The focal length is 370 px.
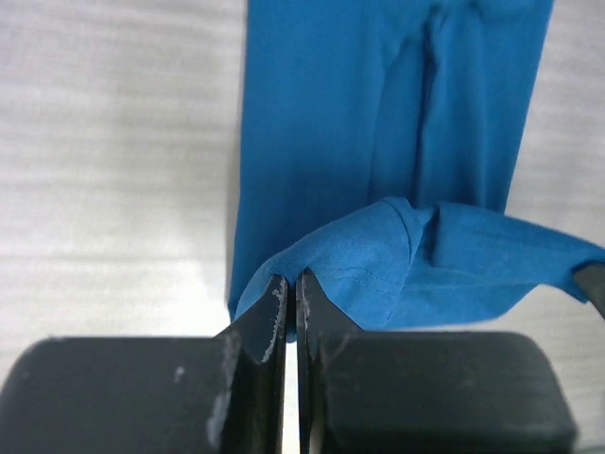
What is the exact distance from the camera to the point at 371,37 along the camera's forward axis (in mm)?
239

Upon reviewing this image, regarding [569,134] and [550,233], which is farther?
[569,134]

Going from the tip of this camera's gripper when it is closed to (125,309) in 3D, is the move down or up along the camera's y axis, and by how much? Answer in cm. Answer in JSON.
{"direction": "down", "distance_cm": 3.7}

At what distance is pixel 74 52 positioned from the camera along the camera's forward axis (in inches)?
8.13

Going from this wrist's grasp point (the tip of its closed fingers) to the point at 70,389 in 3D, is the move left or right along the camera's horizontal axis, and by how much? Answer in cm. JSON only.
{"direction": "left", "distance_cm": 1.6}

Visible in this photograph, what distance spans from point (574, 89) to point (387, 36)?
17.3cm

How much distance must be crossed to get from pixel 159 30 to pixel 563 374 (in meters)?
0.477

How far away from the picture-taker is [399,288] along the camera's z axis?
0.184 m

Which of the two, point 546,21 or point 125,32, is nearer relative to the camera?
point 125,32

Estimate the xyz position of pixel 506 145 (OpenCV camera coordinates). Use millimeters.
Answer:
(158, -65, 286)

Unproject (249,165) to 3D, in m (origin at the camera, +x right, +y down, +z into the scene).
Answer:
(-0.036, -0.042, 0.244)

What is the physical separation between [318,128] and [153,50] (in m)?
0.109

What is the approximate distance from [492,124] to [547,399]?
0.956 ft

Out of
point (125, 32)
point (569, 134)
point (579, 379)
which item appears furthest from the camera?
point (579, 379)

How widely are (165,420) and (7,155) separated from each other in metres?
0.249

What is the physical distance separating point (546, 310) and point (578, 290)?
16.0cm

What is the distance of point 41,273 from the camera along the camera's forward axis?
0.232m

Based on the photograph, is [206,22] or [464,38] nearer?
[206,22]

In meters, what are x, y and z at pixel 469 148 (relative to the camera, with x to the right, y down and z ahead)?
(0.121, -0.059, 0.269)

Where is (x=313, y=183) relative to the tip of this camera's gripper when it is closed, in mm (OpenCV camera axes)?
(10, -50, 106)

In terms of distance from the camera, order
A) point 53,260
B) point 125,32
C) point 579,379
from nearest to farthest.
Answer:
point 125,32 → point 53,260 → point 579,379

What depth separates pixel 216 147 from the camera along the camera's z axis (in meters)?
0.239

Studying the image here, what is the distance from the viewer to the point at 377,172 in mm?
266

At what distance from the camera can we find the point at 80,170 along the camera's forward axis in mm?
223

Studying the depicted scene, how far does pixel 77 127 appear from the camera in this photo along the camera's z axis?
217mm

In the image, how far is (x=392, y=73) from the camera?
25.1 centimetres

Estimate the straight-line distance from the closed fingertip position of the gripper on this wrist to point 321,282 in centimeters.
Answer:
1.3
